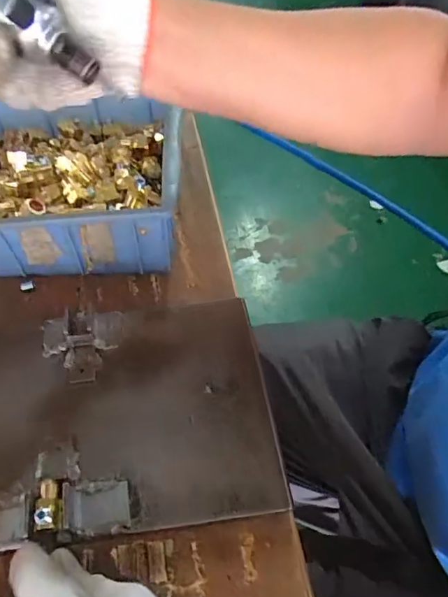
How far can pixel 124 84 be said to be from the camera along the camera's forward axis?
1.054ft

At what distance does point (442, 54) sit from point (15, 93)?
29.5 centimetres

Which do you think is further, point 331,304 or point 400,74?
point 331,304

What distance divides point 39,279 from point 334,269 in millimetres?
1118

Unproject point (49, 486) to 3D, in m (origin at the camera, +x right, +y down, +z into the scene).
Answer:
(-0.115, 0.123, 0.298)

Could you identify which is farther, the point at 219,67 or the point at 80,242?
the point at 80,242

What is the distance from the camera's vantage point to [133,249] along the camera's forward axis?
0.41m

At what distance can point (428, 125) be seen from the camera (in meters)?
0.38

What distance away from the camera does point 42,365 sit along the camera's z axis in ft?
1.21

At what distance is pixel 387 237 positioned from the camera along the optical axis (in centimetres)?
145.5

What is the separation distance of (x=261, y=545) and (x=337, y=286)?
1.17m

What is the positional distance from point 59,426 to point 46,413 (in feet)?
0.05

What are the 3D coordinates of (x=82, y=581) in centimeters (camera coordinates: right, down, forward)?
(-7.8, 15.5, 24.7)

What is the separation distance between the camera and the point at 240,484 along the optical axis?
1.047 feet

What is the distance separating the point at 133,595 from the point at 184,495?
0.08 metres

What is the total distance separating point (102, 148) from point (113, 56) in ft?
0.51

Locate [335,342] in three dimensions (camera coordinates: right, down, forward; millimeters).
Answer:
(134, 57, 623)

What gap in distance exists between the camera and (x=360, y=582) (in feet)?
1.34

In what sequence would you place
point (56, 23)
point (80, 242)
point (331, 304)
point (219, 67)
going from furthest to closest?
point (331, 304) > point (80, 242) > point (219, 67) > point (56, 23)

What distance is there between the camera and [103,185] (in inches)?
16.21

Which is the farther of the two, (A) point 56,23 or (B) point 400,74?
(B) point 400,74

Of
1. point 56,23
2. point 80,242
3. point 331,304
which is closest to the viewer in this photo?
point 56,23

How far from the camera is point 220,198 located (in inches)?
67.01
